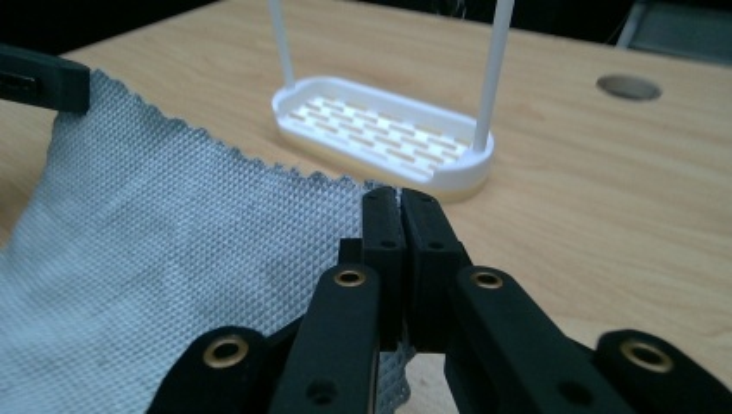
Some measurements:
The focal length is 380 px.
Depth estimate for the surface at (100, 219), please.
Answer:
18.7 centimetres
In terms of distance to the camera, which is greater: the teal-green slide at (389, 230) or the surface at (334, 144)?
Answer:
Teal-green slide not found
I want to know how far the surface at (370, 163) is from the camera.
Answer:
23.6 centimetres
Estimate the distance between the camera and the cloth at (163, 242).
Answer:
18.2 centimetres
